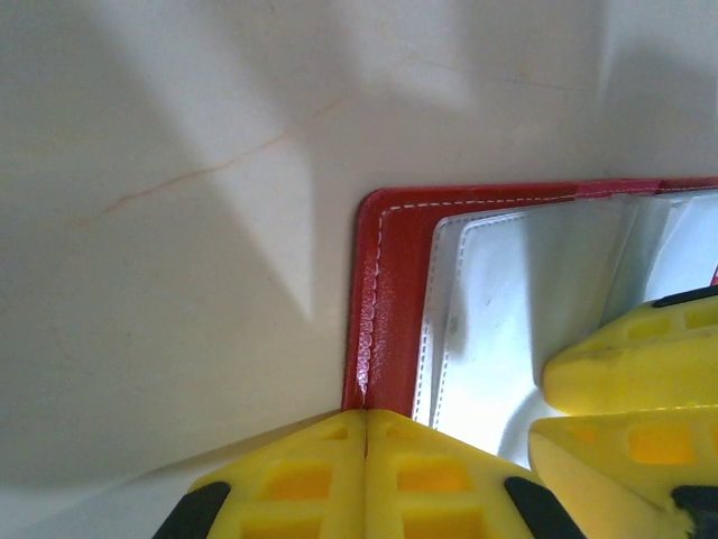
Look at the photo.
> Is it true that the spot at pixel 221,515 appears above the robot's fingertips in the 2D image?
No.
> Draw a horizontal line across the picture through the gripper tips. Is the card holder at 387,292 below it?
No.
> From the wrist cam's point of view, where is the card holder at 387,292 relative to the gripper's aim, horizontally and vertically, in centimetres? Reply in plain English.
Just 0.4 cm right and 3.2 cm up.
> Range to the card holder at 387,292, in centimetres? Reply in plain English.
That's 8.3 cm.
